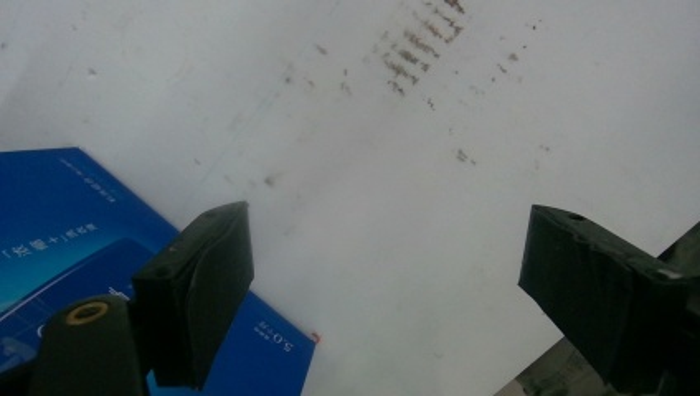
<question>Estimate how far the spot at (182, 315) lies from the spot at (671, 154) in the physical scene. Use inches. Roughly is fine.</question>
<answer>approx 13 inches</answer>
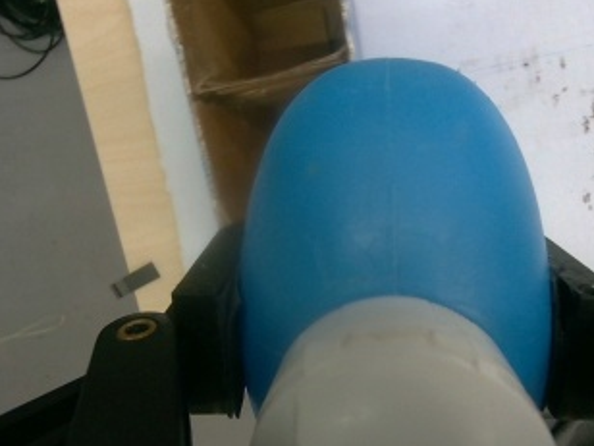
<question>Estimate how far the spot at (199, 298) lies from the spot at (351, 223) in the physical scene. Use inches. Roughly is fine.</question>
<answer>approx 1 inch</answer>
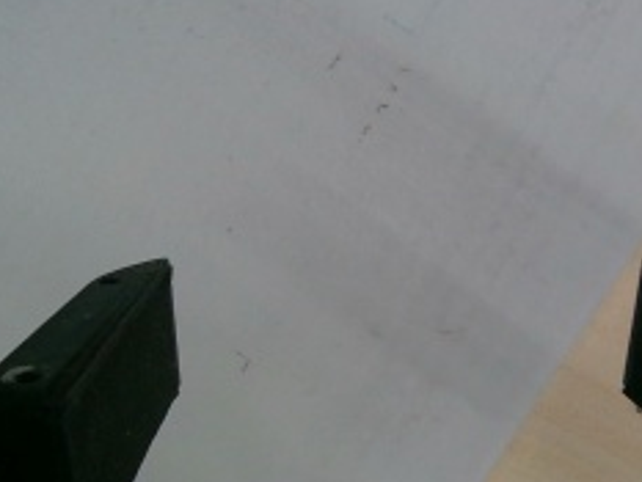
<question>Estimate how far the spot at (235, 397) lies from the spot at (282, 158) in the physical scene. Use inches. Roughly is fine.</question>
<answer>approx 4 inches</answer>
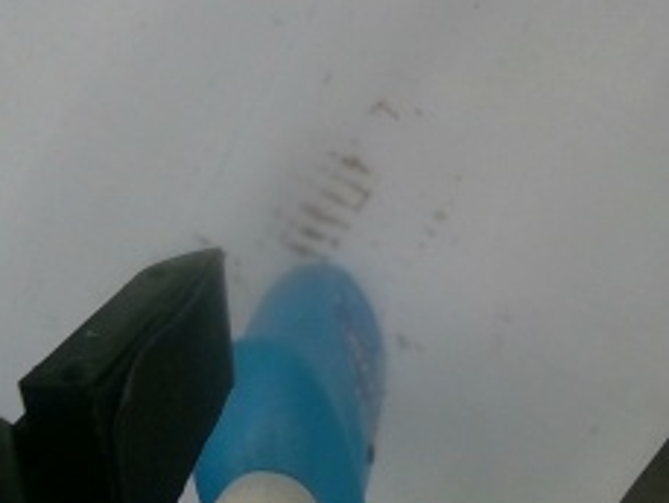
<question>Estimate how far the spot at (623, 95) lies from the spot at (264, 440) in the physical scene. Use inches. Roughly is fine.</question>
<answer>approx 10 inches</answer>
